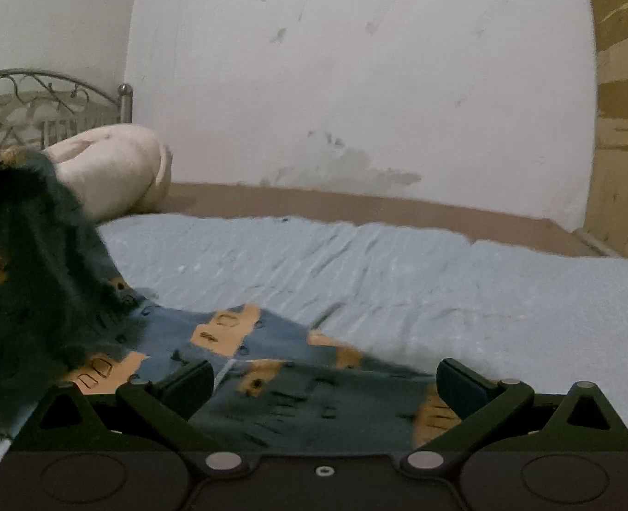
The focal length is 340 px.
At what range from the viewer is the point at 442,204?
4.160 ft

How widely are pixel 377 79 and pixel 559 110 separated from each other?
766mm

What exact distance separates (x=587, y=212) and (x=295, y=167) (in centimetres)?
128.2

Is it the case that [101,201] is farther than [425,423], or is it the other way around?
[101,201]

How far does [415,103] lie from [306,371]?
130.3 cm

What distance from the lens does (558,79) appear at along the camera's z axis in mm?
1004

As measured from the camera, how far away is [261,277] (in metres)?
0.41

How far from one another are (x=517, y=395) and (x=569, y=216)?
4.902 feet

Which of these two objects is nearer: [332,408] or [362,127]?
[332,408]

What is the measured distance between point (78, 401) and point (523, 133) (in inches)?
58.44

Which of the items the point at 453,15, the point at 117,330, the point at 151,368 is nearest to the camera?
the point at 151,368

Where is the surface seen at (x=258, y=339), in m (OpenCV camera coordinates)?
(-0.043, 0.064, 0.257)

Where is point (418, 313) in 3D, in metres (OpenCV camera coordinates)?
(0.100, 0.055, 0.318)

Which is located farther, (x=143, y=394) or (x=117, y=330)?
(x=117, y=330)

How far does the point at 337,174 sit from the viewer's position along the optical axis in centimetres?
142.7

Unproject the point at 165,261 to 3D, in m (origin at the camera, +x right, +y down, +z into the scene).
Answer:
(-0.207, 0.006, 0.449)

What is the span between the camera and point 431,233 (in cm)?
54.8

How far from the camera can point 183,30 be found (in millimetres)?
1410

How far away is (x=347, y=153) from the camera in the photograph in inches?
54.59

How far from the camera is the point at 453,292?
0.35 meters

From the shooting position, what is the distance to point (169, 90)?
5.035 feet

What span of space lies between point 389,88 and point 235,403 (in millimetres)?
1359

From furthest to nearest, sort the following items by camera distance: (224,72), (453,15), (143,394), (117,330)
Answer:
(224,72) → (453,15) → (117,330) → (143,394)
